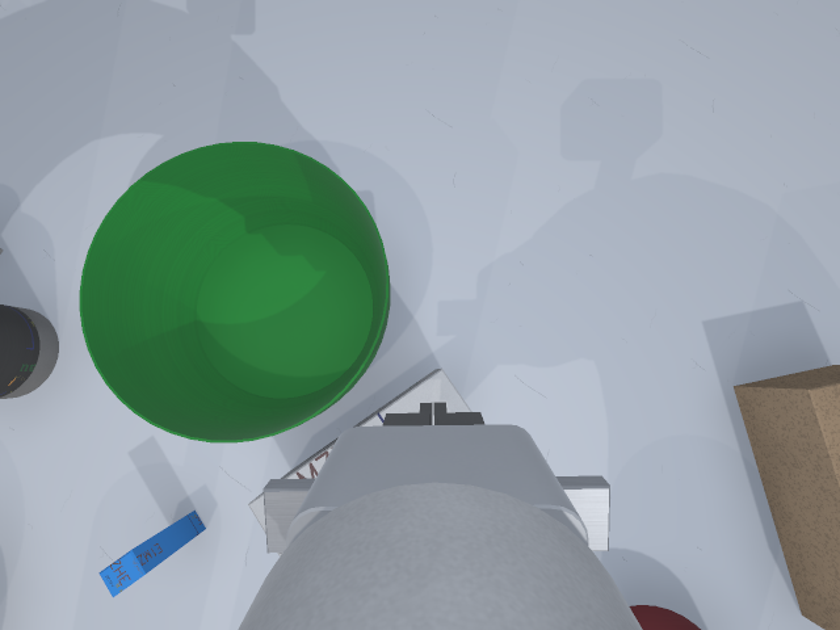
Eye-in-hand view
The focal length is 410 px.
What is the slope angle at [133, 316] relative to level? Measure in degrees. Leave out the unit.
83
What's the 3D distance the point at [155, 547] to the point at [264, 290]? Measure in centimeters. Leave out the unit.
16
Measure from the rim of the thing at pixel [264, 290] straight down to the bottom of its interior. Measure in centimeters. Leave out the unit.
8
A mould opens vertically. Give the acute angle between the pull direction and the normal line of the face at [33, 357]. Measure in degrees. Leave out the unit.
89
